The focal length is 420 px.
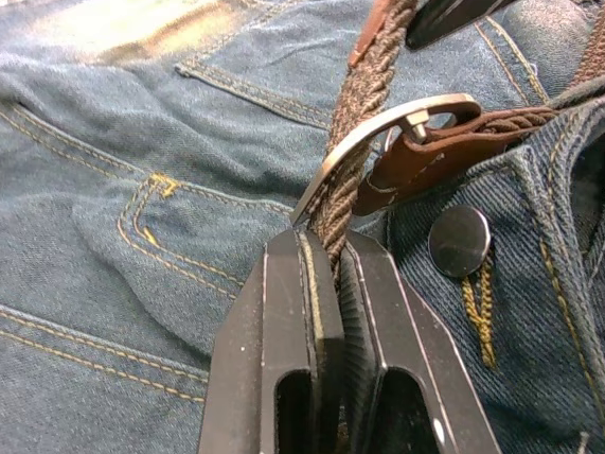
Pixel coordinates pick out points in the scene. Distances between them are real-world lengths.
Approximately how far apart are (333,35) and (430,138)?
20.0 cm

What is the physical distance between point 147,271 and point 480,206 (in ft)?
0.389

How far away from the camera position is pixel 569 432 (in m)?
0.074

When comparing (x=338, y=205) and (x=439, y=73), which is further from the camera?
(x=439, y=73)

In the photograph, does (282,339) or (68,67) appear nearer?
(282,339)

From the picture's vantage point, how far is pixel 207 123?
0.214m

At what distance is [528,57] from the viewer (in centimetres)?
20.0

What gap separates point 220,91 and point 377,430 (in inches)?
8.60

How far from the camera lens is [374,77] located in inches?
3.59

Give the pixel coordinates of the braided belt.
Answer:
(366,89)

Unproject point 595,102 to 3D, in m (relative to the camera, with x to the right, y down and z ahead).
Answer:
(0.061, -0.026, 0.087)

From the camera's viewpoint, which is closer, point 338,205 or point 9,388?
point 338,205

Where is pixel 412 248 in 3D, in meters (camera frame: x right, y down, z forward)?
(0.028, 0.006, 0.109)

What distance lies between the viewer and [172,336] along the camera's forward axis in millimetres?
143

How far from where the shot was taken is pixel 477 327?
0.088 metres

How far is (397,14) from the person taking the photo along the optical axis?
9.3cm

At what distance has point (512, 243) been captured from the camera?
8.4 cm

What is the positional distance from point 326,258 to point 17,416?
12.9 centimetres

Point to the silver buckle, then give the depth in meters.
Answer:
(380, 129), 0.088 meters
